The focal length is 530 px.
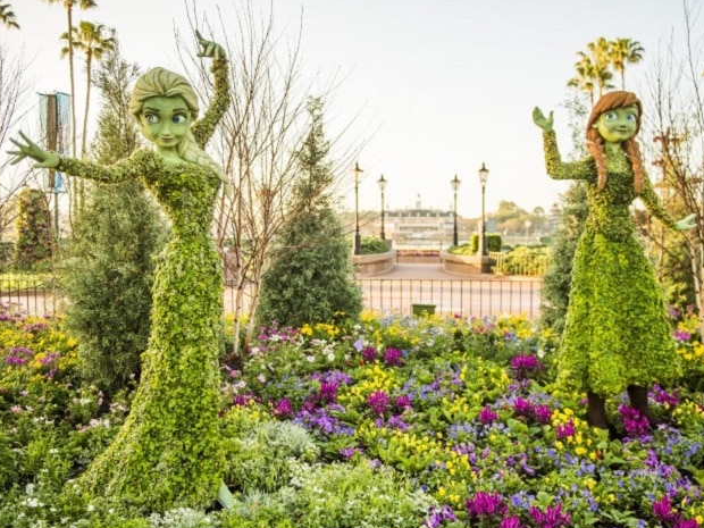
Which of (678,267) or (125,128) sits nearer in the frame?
(125,128)

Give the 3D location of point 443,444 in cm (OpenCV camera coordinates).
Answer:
(76, 149, 439)

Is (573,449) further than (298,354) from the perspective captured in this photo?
No

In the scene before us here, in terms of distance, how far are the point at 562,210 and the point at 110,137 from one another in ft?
19.4

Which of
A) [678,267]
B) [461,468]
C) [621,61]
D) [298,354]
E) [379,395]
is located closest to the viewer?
[461,468]

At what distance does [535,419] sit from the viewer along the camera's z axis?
15.3 ft

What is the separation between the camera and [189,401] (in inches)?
125

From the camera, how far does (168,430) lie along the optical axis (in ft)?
10.4

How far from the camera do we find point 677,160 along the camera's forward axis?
21.3ft

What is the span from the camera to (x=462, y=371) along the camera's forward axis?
569 centimetres

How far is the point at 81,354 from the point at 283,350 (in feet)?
6.77

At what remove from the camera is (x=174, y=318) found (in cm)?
317

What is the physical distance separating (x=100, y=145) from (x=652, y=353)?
5990 mm

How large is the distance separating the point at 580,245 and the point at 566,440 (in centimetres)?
162

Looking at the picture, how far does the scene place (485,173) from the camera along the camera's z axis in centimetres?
2237

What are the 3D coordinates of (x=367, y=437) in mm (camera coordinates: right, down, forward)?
(128, 1425, 4391)

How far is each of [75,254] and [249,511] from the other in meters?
3.75

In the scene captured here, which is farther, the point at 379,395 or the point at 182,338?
the point at 379,395

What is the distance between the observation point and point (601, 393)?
14.3ft

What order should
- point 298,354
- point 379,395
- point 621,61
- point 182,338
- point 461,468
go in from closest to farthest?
point 182,338 → point 461,468 → point 379,395 → point 298,354 → point 621,61

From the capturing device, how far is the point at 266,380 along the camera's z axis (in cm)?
576

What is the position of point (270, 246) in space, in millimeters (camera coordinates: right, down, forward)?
(-1111, -234, 7392)

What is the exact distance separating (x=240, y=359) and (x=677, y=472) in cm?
453
